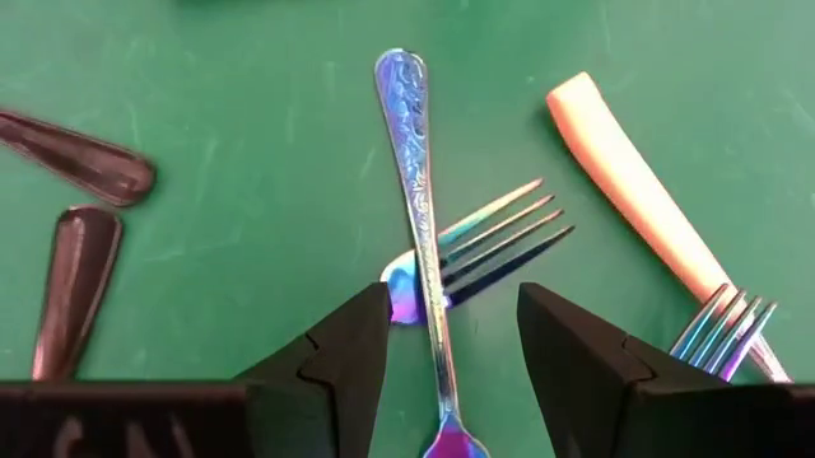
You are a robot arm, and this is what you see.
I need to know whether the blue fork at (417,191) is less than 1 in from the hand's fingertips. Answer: no
